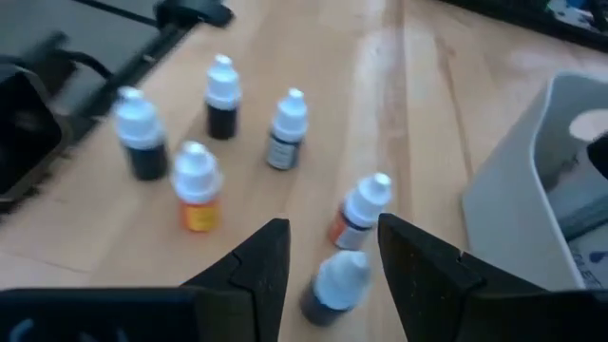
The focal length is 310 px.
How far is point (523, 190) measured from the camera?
13.3cm

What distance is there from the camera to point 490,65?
330mm

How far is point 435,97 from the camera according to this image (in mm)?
264

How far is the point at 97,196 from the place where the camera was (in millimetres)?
145

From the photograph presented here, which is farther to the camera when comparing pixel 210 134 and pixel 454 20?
pixel 454 20

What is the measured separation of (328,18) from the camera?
0.315 metres

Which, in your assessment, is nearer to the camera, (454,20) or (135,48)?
(135,48)

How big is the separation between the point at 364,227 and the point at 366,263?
0.115 ft

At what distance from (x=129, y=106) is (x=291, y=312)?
0.109 metres

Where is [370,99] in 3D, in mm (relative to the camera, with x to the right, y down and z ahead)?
(51, -57, 241)

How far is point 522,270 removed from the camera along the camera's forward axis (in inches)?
4.98

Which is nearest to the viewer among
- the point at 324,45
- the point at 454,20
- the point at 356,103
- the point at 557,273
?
the point at 557,273

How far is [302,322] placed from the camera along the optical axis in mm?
129

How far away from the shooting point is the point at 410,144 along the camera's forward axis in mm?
217

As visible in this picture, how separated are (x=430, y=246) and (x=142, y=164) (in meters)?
0.131

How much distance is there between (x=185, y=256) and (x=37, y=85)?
0.095 metres

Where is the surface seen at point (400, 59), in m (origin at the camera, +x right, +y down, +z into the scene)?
(0.090, -0.108, 0.292)
